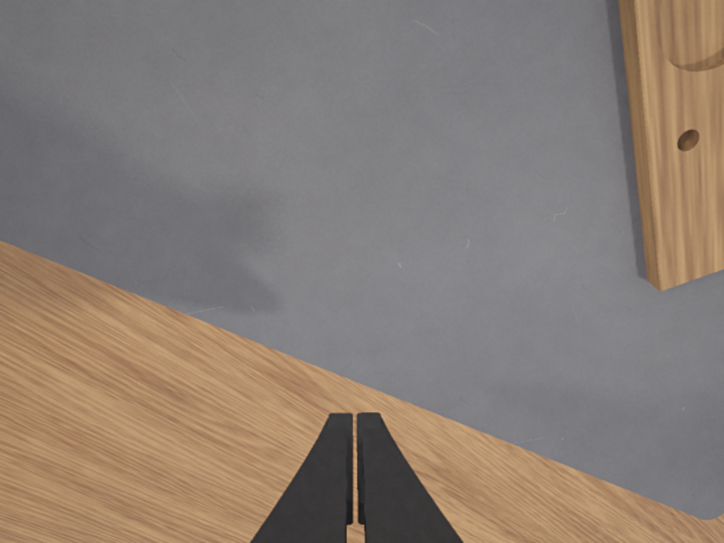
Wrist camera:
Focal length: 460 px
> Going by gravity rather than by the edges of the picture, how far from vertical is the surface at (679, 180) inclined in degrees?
90
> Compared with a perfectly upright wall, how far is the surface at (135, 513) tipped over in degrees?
90
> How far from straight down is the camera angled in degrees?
30
